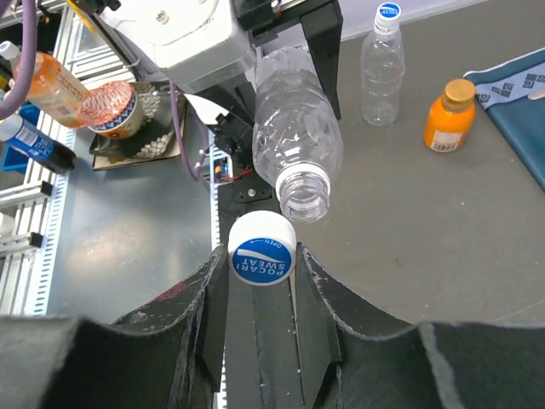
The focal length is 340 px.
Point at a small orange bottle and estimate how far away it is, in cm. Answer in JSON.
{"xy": [451, 117], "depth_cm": 48.1}
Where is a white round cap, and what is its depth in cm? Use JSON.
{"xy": [261, 246], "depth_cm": 13.2}
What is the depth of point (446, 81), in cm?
60.1
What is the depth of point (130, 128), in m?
0.668
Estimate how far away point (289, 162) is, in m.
0.194
